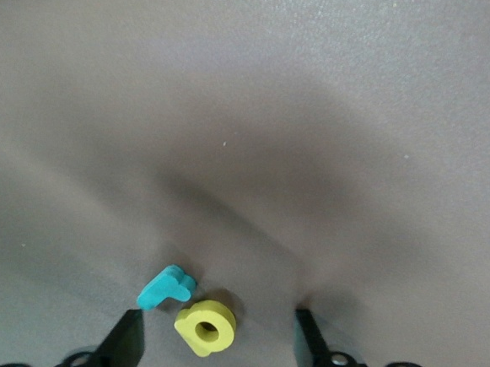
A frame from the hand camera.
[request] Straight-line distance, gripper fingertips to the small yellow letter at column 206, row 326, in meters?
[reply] 0.012 meters
